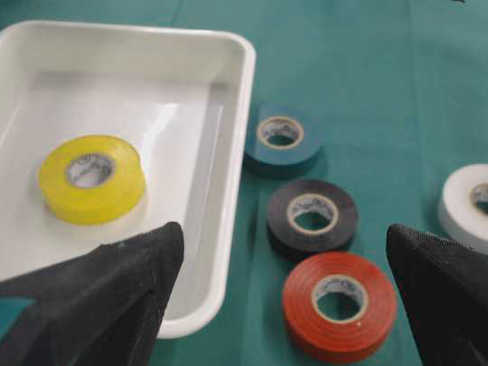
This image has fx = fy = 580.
How wide is the yellow tape roll at pixel (x=92, y=181) from the gripper's point of view? A rough figure will do. -> 7 centimeters
Tell me the distance between the camera and the yellow tape roll at pixel (x=92, y=181). A rough figure will do. -> 44 centimeters
Depth to the teal roll at pixel (x=283, y=144), please. A rough figure will do. -> 48 centimeters
